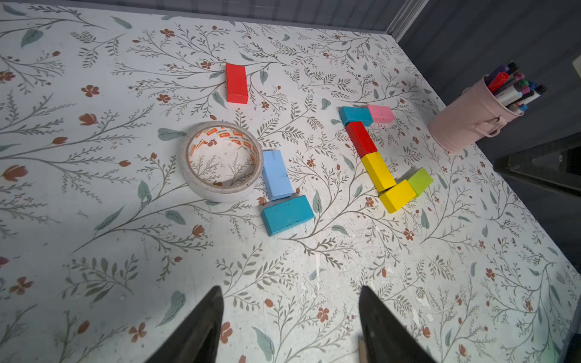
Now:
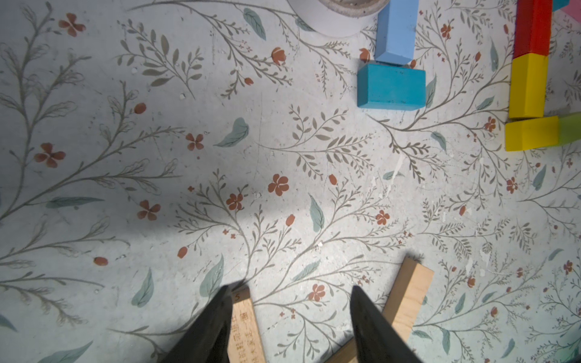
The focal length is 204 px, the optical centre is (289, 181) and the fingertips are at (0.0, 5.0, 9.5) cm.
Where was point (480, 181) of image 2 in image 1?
[384, 243]
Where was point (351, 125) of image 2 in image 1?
[269, 251]
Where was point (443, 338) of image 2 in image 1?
out of view
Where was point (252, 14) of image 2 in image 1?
[172, 212]
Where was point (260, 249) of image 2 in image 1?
out of view
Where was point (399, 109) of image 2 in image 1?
[300, 224]
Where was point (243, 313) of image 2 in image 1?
out of view
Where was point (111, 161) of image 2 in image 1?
out of view
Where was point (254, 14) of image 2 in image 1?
[173, 212]
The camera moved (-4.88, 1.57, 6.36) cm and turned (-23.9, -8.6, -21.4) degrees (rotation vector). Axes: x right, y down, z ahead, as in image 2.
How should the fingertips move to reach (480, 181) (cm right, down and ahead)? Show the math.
Match in image 1: (384, 243)
Lens distortion: small
With the camera's turn undone = (384, 243) rotated by (23.9, 8.6, 21.4) degrees = (401, 195)
Shift in x = 401 - 480 = -79 px
Pixels from centre = 401 - 289 = 112 px
Depth = (focal length * move right - pixels from centre * move ahead) / shift = (204 * (-4.88) - 112 * 6.36) / (-79) = (-995.52 - 712.32) / (-79) = -1707.84 / (-79) = 21.6 cm
Right of the camera = (x - centre x) * depth / focal length = (480 - 289) * 21.6 / 204 = 20.2 cm
Down from the camera = (y - centre y) * depth / focal length = (181 - 181) * 21.6 / 204 = 0.0 cm
From the fingertips = (right, down, depth) - fingertips = (20.2, 0.0, 21.6) - (0.0, 5.0, 9.5) = (20.2, -5.0, 12.1) cm
If I closed now, would that point be between the fingertips? no
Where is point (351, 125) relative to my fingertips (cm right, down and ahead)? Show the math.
Match in image 1: (269, 251)
Lens distortion: small
With the camera's turn undone = (269, 251) rotated by (23.9, 8.6, 21.4) degrees = (292, 159)
Shift in x = 292 - 351 = -59 px
Pixels from centre = 292 - 289 = 3 px
Depth = (focal length * move right - pixels from centre * move ahead) / shift = (204 * (-4.88) - 3 * 6.36) / (-59) = (-995.52 - 19.08) / (-59) = -1014.6 / (-59) = 17.2 cm
Right of the camera ~ 5.2 cm
Down from the camera ~ -4.4 cm
From the fingertips = (right, down, depth) - fingertips = (5.2, -4.4, 17.2) - (0.0, 5.0, 9.5) = (5.2, -9.4, 7.7) cm
If I closed now, would that point be between the fingertips? no
